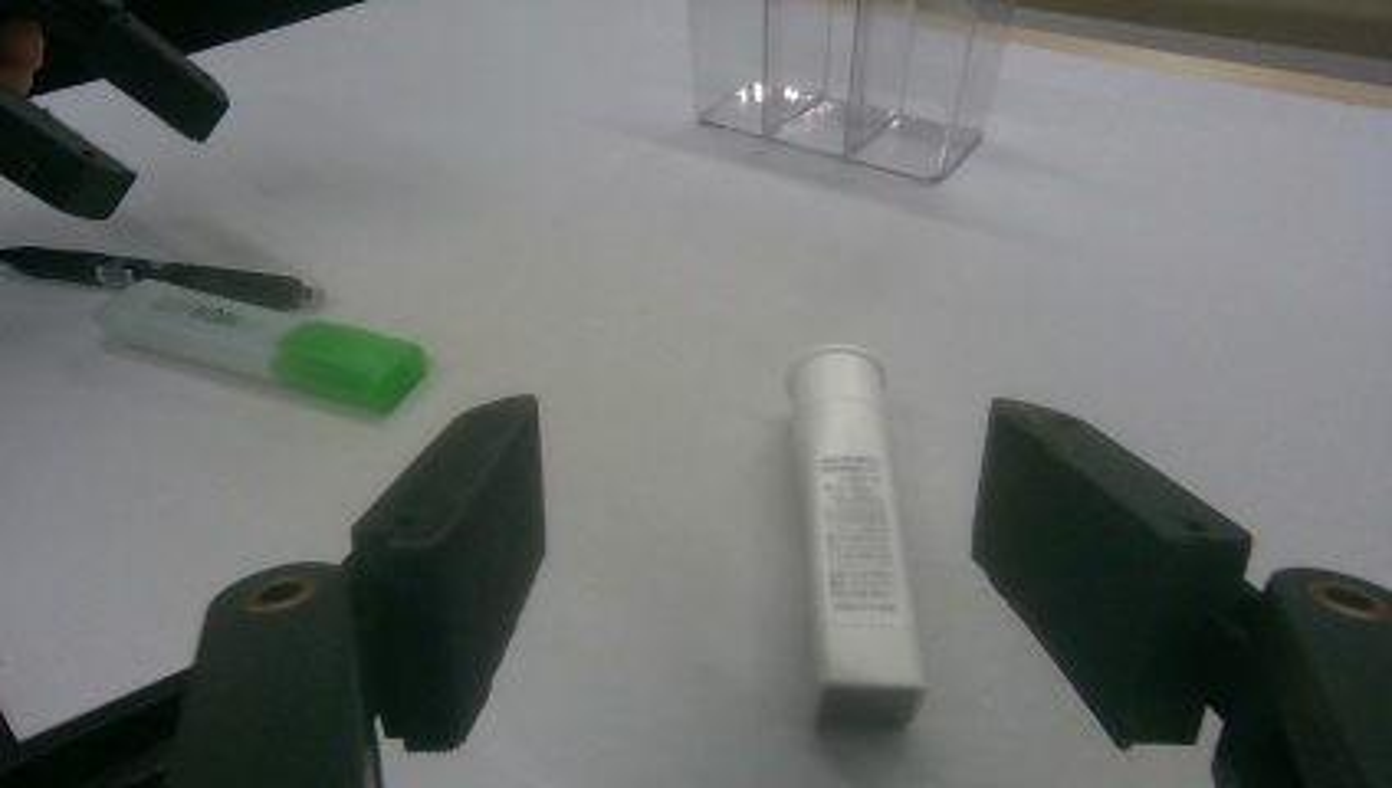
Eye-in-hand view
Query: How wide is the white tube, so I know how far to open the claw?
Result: Around 2.1 cm.
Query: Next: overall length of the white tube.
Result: Around 9.0 cm.
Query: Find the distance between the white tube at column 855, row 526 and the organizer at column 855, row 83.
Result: Around 21.0 cm.
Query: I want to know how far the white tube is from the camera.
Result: Around 15.2 cm.
